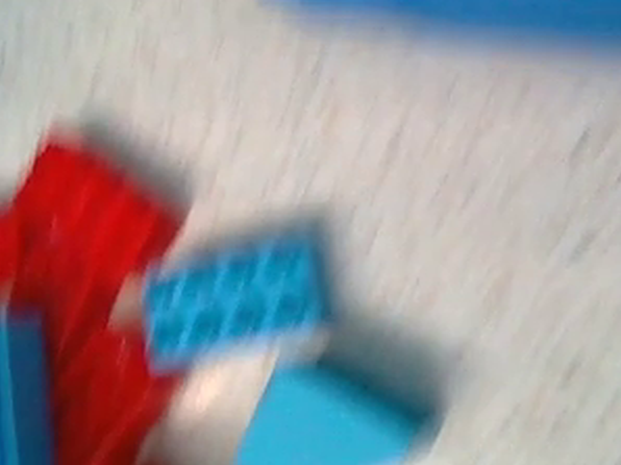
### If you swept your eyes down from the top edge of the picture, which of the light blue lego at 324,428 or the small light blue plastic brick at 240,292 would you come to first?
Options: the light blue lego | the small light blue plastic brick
the small light blue plastic brick

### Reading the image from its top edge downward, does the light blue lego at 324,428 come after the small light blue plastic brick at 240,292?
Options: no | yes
yes

